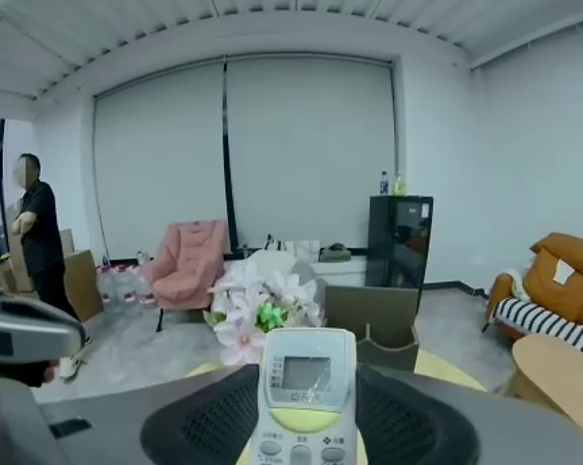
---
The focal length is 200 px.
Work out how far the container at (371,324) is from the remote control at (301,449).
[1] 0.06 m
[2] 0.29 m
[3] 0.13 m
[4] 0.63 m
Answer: 2
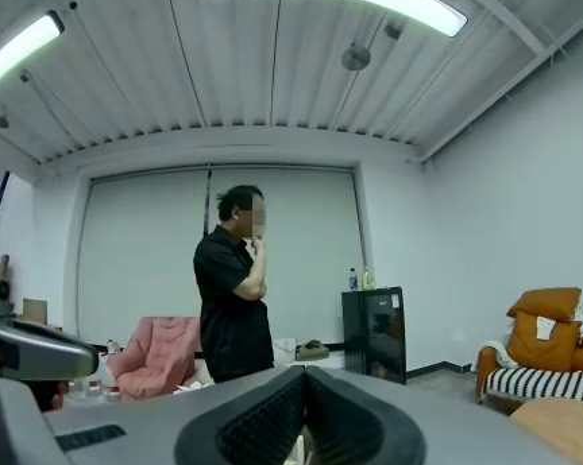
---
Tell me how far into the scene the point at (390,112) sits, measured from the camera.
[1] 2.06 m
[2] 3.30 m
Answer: 1
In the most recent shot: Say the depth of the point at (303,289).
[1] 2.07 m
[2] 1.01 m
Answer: 1
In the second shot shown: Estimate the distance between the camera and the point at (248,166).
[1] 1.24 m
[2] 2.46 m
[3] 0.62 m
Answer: 2
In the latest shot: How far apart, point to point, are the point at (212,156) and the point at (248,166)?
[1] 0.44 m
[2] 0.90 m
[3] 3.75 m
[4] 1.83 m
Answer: 1
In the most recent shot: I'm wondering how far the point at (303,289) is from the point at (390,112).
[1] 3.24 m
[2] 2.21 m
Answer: 2
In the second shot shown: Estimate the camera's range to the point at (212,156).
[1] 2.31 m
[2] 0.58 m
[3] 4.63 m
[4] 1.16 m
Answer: 1
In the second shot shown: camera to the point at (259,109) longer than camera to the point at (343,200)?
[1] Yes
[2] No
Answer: 2
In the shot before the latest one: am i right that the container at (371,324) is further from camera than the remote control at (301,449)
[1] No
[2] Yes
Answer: 2
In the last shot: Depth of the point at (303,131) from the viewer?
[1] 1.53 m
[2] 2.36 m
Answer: 2
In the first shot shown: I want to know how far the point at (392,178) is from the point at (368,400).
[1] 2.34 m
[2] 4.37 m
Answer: 1
